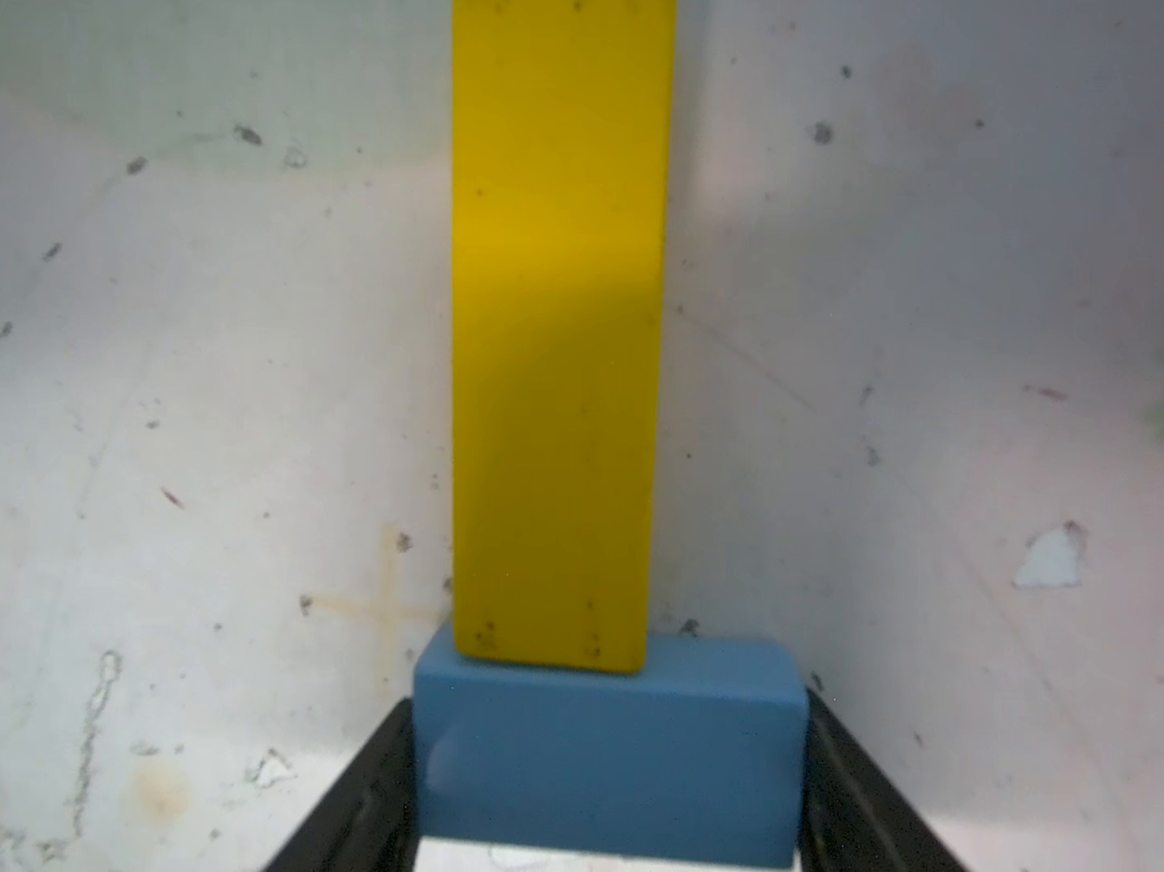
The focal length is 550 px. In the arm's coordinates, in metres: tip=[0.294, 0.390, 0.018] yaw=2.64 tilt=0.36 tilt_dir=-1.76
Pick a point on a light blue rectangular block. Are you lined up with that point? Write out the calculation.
Light blue rectangular block: pixel (603, 774)
Spot straight below the gripper: (588, 710)
Gap right in the picture ≈ 0.004 m
Gap up in the picture ≈ 0.000 m
Picture right, in the arm's axes = (cos(yaw), sin(yaw)) = (cos(2.64), sin(2.64)) = (-0.877, 0.481)
Picture up, in the arm's axes = (-sin(yaw), cos(yaw)) = (-0.481, -0.877)
Move = gap right × picture right + gap up × picture up = 0.004 × (-0.877, 0.481) + 0.000 × (-0.481, -0.877) = (-0.004, 0.002) m
Goal = tip + move = (0.294, 0.390) + (-0.004, 0.002) = (0.290, 0.392) m
Length of the move = √((-0.004)² + 0.002²) = 0.004 m
Lined up (within 0.02 m)? 0.004 < 0.02, so yes
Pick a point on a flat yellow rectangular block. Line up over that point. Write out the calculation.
Flat yellow rectangular block: pixel (563, 319)
Spot straight below the gripper: (588, 710)
Gap right in the picture ≈ -0.002 m
Gap up in the picture ≈ 0.062 m
Picture right, in the arm's axes = (cos(yaw), sin(yaw)) = (cos(2.64), sin(2.64)) = (-0.877, 0.481)
Picture up, in the arm's axes = (-sin(yaw), cos(yaw)) = (-0.481, -0.877)
Move = gap right × picture right + gap up × picture up = -0.002 × (-0.877, 0.481) + 0.062 × (-0.481, -0.877) = (-0.028, -0.055) m
Goal = tip + move = (0.294, 0.390) + (-0.028, -0.055) = (0.266, 0.335) m
Length of the move = √((-0.028)² + (-0.055)²) = 0.062 m
Lined up already (within 0.02 m)? 0.062 ≥ 0.02, so no
